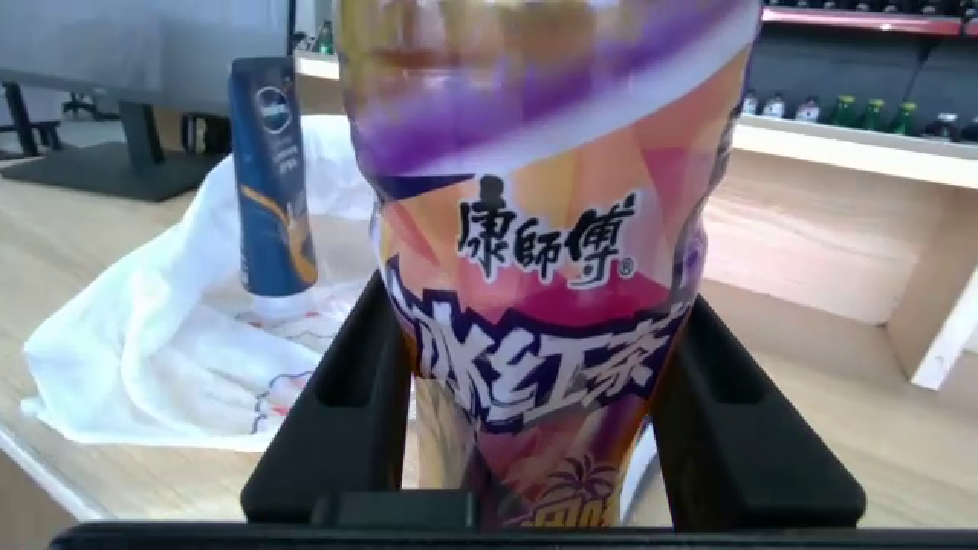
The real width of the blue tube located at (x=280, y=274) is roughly 2.0 inches.
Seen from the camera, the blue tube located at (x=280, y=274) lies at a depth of 16.1 inches.
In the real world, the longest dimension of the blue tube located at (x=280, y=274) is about 7.1 inches.
